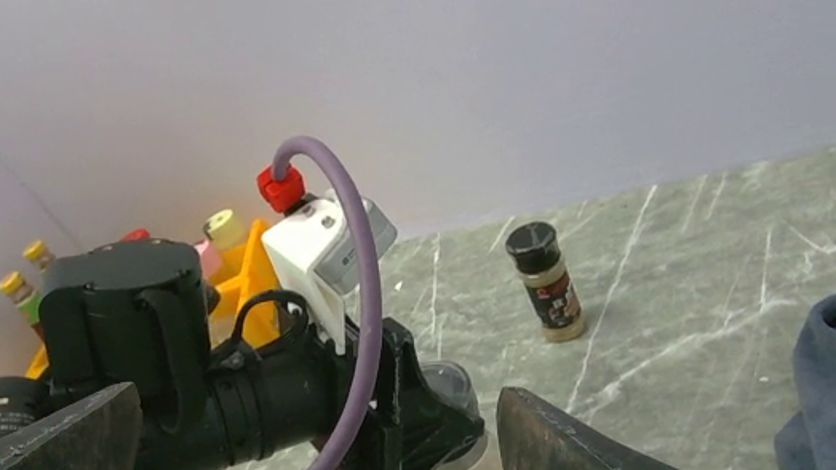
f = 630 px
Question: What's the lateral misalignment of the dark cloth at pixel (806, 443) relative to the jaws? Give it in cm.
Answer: 28.7 centimetres to the right.

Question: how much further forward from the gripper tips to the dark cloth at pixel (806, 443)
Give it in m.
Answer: Approx. 0.106 metres.

